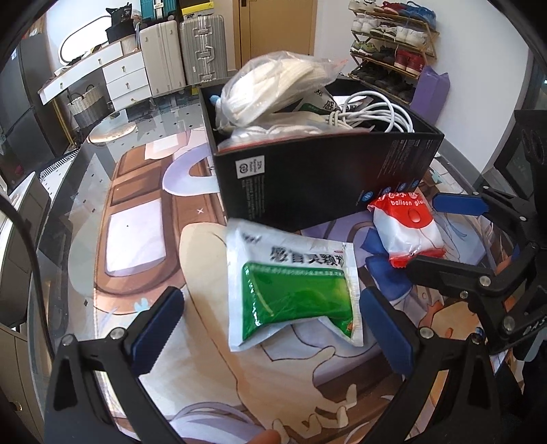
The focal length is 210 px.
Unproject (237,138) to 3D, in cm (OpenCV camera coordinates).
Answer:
(-1.8, -4.5, 9.8)

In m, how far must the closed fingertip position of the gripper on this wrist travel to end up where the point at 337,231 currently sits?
0.06

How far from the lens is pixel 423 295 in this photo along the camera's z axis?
118mm

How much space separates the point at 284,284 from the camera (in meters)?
0.10

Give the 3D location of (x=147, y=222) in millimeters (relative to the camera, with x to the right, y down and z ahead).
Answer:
(-102, -4, 150)

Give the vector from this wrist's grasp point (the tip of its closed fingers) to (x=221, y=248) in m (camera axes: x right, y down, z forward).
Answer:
(-0.035, -0.020, 0.008)

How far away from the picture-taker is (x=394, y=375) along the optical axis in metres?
0.09

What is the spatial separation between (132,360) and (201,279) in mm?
75

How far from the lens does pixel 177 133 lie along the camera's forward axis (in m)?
0.25

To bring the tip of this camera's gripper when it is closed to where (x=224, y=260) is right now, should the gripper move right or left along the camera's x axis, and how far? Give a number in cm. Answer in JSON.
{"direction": "left", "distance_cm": 3.1}

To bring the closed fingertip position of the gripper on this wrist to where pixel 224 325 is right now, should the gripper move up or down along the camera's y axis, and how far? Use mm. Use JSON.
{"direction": "down", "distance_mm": 22}

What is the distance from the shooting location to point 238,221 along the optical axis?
114 millimetres

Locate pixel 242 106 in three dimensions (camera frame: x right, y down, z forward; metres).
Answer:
(-0.015, -0.060, 0.092)

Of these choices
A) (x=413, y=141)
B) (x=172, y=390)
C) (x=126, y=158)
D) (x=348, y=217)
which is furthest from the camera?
(x=126, y=158)

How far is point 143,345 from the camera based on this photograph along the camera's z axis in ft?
0.20

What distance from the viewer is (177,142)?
0.22 m

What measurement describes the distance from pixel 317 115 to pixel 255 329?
156 millimetres

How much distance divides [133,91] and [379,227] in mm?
1884

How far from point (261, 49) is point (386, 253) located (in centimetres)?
243.0

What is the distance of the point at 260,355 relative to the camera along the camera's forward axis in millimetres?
100

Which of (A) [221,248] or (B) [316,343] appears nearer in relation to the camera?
(B) [316,343]

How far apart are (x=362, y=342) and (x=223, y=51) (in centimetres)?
186.1

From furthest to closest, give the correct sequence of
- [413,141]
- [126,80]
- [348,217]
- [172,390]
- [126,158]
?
[126,80] → [126,158] → [348,217] → [413,141] → [172,390]

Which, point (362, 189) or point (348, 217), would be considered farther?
point (348, 217)

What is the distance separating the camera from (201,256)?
135mm

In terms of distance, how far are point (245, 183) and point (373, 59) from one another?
1.73 metres
